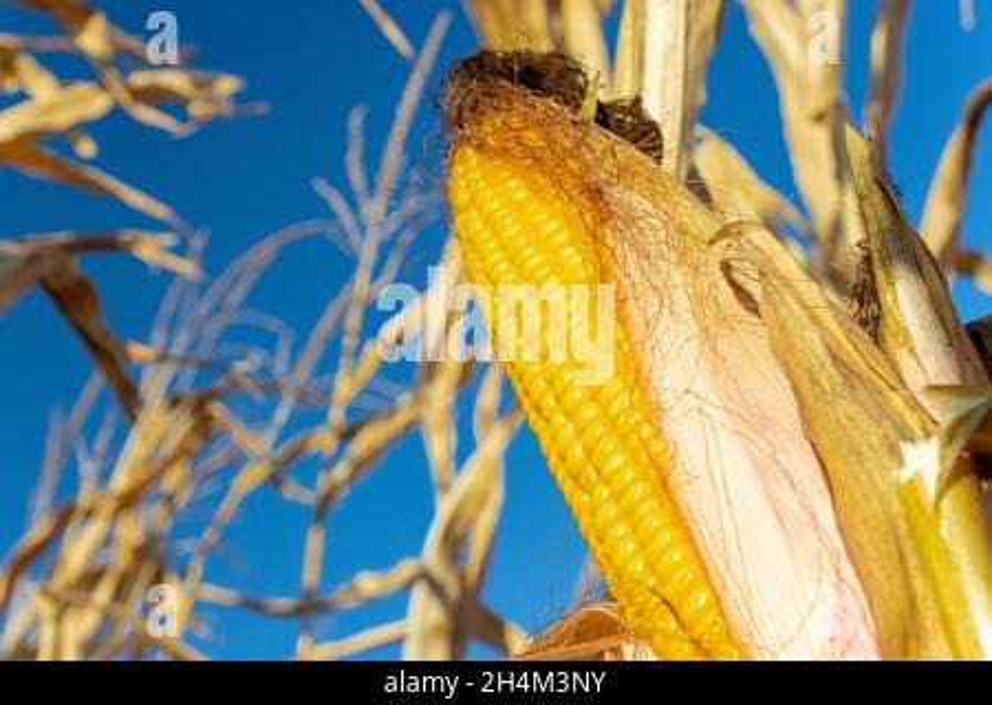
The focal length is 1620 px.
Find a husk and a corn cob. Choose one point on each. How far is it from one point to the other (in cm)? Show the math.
Husk: pixel (699, 384), depth ~ 44.2 cm
Corn cob: pixel (587, 415), depth ~ 46.9 cm
Offset in the image plane ~ 3.1 cm
Depth offset = 46.9 - 44.2 = 2.7 cm
Distance = sqrt(offset in the image plane**2 + depth offset**2) = sqrt(3.1**2 + 2.7**2) = 4.1 cm
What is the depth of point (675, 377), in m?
0.447
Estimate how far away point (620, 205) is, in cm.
50.1
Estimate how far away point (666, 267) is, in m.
0.478
